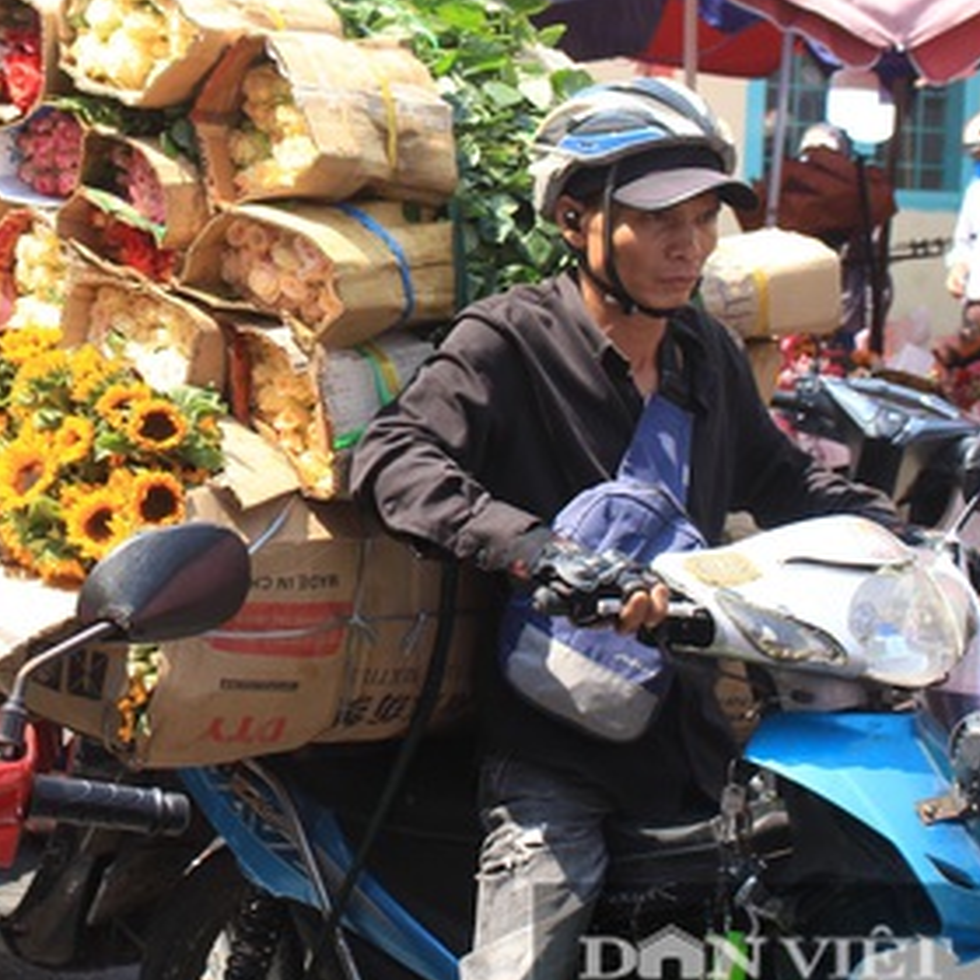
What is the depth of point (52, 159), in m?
5.21
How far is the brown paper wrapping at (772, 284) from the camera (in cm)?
511.3
